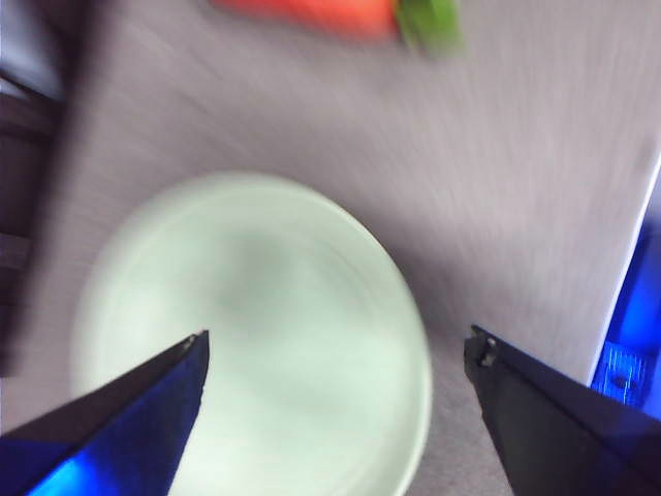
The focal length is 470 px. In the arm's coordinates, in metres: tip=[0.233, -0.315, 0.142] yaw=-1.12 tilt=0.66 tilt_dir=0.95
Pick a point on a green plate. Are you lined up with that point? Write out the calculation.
Green plate: at (317, 397)
Going straight down, the gripper lands at: (426, 345)
Error right in the image ≈ -0.062 m
Error up in the image ≈ -0.028 m
Image right, in the arm's axes = (cos(yaw), sin(yaw)) = (cos(-1.12), sin(-1.12)) = (0.436, -0.900)
Image up, in the arm's axes = (-sin(yaw), cos(yaw)) = (0.900, 0.436)
Move = error right × image right + error up × image up = -0.062 × (0.436, -0.900) + (-0.028) × (0.900, 0.436) = (-0.052, 0.044) m
Target = tip + move = (0.233, -0.315) + (-0.052, 0.044) = (0.181, -0.271) m
Distance to move = √((-0.052)² + 0.044²) = 0.068 m
Lined up (within 0.02 m)? 0.068 ≥ 0.02, so no
